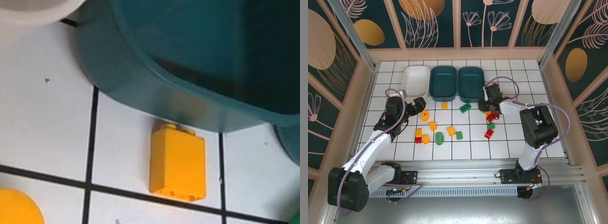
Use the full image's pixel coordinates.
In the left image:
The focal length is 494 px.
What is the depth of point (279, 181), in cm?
35.6
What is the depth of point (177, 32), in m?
0.356
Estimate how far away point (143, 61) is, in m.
0.246
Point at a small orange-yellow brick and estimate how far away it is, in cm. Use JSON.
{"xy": [176, 161], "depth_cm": 29.5}
